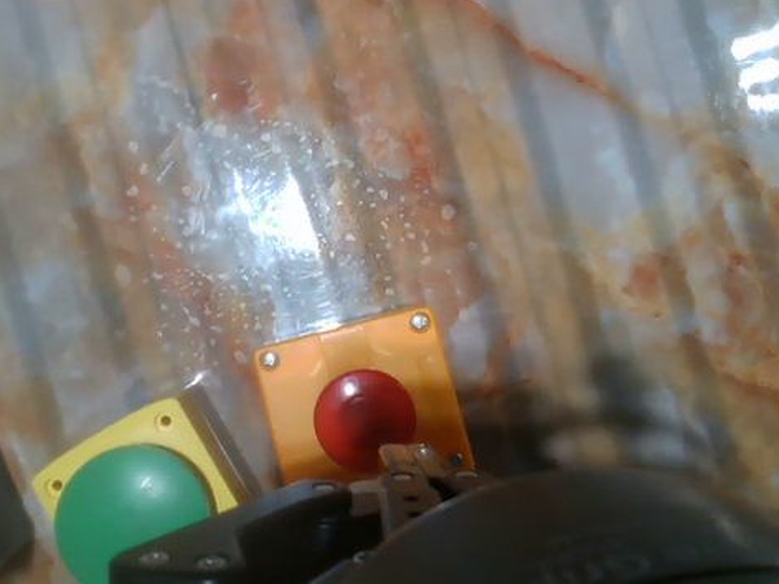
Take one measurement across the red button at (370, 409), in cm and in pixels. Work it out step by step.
True size ~ 3.8 cm
Edges: (325, 449), (399, 386)
Size in pixels = sqrt((399 - 325)**2 + (449 - 386)**2) = 97 px
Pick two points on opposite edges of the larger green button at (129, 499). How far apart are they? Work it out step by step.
True size ~ 5.9 cm
Edges: (58, 546), (187, 463)
Size in pixels = sqrt((187 - 58)**2 + (546 - 463)**2) = 153 px
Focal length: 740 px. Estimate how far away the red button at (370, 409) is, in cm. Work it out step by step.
Depth = focal length * true size / size in pixels = 740 * 3.8 / 97 = 29.0 cm
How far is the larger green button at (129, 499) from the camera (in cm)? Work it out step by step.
Depth = focal length * true size / size in pixels = 740 * 5.9 / 153 = 28.5 cm
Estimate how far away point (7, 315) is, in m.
0.381
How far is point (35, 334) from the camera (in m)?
0.380
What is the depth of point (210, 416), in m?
0.362
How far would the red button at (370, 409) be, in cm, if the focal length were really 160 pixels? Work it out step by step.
Depth = focal length * true size / size in pixels = 160 * 3.8 / 97 = 6.3 cm
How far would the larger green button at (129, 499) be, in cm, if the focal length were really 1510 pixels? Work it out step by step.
Depth = focal length * true size / size in pixels = 1510 * 5.9 / 153 = 58.2 cm
